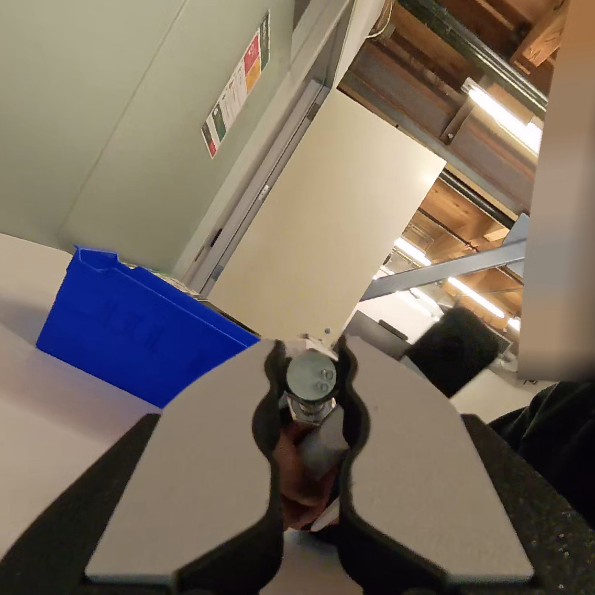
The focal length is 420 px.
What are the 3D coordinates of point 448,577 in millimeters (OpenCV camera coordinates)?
(23, 42, 55)

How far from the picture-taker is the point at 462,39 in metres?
2.959

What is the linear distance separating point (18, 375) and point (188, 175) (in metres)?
1.402

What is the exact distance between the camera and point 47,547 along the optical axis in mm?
62

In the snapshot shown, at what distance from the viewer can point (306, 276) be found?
303.8 cm

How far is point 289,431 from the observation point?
0.252 metres

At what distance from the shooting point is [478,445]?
82 mm

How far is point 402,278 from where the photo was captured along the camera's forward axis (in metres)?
3.545

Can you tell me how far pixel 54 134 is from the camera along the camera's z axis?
0.854m

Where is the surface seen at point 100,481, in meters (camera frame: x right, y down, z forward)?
(-0.037, 0.035, 0.075)

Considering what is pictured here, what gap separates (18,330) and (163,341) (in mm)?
136

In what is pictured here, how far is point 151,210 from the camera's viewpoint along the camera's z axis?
1.475 m

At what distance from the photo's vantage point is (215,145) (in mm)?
1735

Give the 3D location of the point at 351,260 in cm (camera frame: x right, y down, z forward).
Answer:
(38.3, -22.1, 304.3)
